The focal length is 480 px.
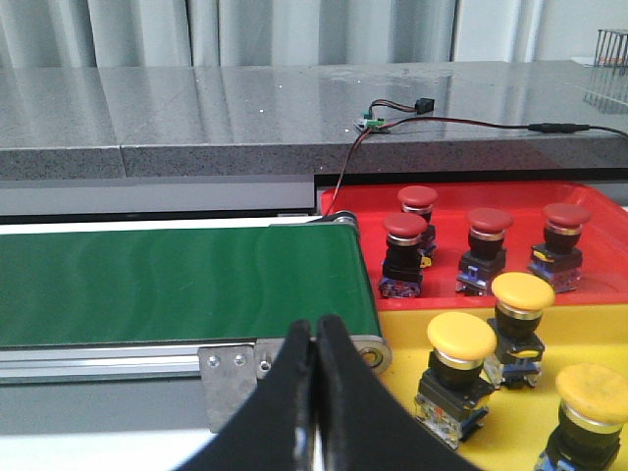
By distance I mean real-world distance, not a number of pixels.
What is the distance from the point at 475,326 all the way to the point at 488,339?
0.43 inches

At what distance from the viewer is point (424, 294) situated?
1.434 ft

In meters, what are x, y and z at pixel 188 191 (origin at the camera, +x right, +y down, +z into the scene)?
(-0.158, -0.041, 0.593)

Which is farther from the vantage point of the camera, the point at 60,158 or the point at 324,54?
the point at 324,54

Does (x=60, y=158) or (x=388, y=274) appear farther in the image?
(x=60, y=158)

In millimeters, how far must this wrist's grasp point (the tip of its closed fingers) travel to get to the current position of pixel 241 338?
178

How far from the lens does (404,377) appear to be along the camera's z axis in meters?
0.35

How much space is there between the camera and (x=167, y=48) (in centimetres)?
108.2

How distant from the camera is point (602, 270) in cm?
47.0

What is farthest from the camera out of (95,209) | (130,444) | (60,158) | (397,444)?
(95,209)

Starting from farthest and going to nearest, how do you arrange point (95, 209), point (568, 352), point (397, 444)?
point (95, 209), point (568, 352), point (397, 444)

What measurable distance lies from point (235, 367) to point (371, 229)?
1.000 ft

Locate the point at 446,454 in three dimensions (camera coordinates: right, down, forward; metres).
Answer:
(0.017, 0.030, 0.063)

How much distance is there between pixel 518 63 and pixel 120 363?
3.385 ft

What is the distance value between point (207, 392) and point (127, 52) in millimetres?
1022

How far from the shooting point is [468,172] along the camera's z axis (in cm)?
57.4

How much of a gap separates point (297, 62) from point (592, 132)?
2.400ft

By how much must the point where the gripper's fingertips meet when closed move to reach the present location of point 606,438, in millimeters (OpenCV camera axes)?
(139, 71, 116)

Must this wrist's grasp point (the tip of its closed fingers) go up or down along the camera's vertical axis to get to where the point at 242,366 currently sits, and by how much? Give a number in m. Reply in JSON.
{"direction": "down", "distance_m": 0.052}

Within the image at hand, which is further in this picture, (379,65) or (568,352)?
(379,65)

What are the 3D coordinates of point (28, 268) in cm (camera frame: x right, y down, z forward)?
(-21.6, 3.2, 36.4)

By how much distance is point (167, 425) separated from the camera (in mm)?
318

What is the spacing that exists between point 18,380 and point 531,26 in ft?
3.64

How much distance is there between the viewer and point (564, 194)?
584 millimetres

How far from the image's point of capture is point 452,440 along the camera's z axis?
0.29 metres

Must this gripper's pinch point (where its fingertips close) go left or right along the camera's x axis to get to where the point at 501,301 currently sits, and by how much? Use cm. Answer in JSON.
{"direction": "right", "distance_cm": 11.8}

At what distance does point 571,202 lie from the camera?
0.58 metres
